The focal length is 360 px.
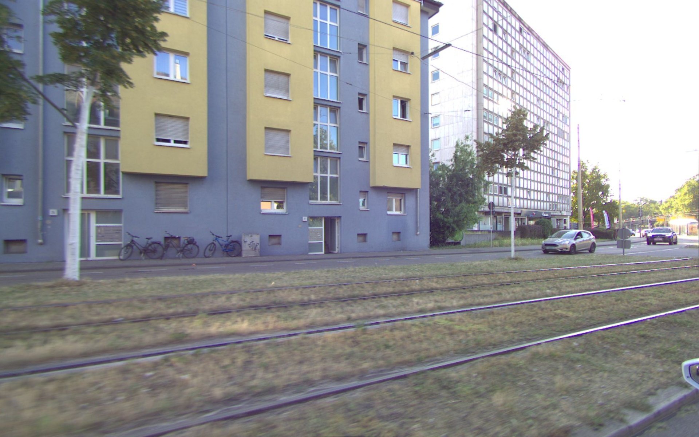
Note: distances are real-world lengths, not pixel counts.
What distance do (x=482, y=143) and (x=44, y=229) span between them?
1766 cm

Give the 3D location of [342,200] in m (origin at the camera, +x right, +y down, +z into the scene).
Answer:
(-0.54, -1.14, 20.44)

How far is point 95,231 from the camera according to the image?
15.0 meters

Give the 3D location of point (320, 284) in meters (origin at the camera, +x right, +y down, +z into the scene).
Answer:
(-0.72, 1.37, 8.01)

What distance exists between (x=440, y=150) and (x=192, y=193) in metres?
36.6

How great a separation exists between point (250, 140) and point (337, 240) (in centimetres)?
713

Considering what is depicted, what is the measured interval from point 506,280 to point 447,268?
2.89 meters

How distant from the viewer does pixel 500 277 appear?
30.6 ft

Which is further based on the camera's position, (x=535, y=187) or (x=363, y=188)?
(x=535, y=187)

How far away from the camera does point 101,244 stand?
1508 cm

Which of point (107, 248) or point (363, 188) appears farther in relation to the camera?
point (363, 188)

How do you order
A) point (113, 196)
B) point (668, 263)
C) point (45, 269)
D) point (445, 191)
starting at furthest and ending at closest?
point (445, 191) > point (113, 196) > point (668, 263) > point (45, 269)

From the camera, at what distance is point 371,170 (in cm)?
2109

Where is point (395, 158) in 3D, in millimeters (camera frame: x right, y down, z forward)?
(3106, -4331, 25968)

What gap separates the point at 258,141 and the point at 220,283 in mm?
10650

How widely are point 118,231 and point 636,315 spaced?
1753cm

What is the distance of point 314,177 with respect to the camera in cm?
1989

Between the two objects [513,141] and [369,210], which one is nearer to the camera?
[513,141]

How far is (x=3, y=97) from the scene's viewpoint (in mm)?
6686

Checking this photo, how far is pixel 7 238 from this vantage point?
13.4m

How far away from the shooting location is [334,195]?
21.0 meters

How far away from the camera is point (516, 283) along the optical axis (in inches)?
323

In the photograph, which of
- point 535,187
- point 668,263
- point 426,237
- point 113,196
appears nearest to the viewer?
point 668,263
